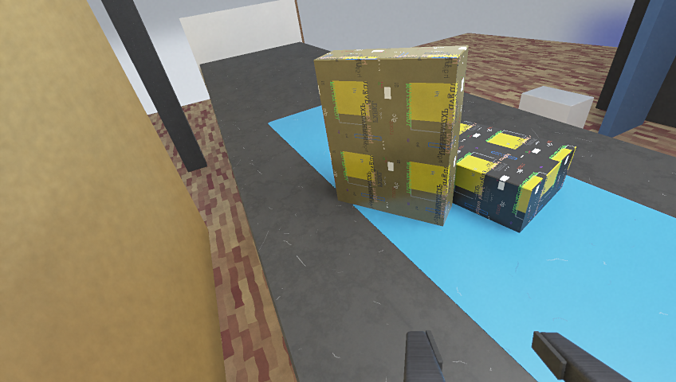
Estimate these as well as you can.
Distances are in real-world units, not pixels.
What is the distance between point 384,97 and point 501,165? 14.5 centimeters.
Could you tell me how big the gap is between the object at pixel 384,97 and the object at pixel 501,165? 0.5 centimeters.
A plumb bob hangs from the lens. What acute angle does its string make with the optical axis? 55°.
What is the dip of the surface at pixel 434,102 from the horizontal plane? 90°.
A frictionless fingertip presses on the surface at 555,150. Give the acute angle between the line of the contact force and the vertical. 0°.
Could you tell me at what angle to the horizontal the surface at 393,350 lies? 0°.
